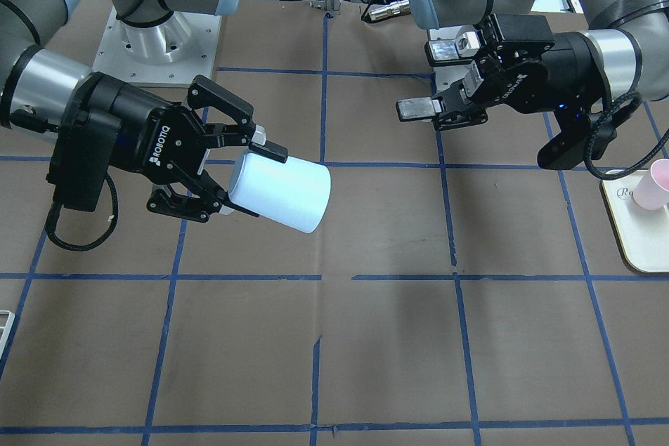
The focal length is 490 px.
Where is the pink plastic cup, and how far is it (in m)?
(665, 178), 0.930 m
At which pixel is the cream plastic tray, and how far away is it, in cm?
(646, 240), 91.2 cm
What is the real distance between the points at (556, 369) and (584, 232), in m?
0.27
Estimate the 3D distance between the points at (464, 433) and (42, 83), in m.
0.70
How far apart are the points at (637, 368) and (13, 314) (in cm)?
102.1
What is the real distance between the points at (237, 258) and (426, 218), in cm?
35.3
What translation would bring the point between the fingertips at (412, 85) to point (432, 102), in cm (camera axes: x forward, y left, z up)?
5.2, -2.6, -0.4
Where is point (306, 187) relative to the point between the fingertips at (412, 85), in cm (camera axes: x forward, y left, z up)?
3.6, 10.0, -9.1
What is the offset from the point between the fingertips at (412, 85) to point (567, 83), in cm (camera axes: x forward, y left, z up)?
0.6, -14.3, 0.3
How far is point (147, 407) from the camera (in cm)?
73.7
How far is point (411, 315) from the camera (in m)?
0.83
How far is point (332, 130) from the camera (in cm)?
100.8
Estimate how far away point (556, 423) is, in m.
0.75
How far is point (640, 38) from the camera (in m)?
0.47
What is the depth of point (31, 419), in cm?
71.8
